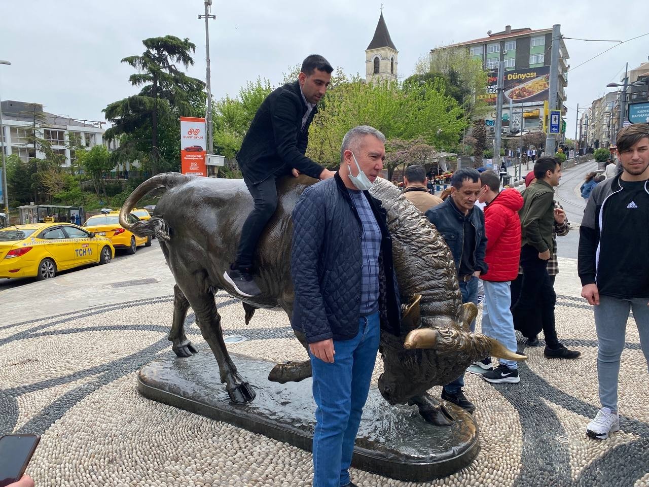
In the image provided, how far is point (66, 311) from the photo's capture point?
7848mm

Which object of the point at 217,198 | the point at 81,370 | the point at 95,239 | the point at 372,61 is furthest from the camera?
the point at 372,61

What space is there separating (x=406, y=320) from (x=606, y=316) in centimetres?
161

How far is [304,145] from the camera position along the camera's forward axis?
3455mm

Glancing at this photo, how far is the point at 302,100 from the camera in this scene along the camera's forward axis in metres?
3.09

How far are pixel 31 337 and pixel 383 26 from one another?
83266mm

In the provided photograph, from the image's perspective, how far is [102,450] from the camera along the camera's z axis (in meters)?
3.16

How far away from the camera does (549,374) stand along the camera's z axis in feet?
14.1

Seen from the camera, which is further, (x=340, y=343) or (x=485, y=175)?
(x=485, y=175)

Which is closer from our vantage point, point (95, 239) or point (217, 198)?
point (217, 198)

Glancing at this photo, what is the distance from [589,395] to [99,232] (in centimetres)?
1570

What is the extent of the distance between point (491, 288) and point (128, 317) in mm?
5059

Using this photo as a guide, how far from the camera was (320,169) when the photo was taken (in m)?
2.89

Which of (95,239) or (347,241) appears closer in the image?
(347,241)

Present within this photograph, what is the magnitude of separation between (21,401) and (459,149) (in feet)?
164

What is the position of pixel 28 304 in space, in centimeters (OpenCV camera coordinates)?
(-576, 118, 884)

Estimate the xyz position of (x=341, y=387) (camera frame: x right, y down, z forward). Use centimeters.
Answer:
(8, 69, 219)

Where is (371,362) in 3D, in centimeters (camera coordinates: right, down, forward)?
(25, 63, 242)

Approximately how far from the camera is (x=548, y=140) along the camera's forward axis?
49.2 feet

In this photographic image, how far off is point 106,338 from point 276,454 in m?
3.57

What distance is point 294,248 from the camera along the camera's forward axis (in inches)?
84.0

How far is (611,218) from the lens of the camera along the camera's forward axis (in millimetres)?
2965

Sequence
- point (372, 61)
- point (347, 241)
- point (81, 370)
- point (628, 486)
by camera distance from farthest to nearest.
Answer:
point (372, 61)
point (81, 370)
point (628, 486)
point (347, 241)
